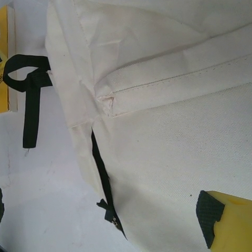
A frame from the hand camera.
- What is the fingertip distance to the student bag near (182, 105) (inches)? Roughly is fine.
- 5 in
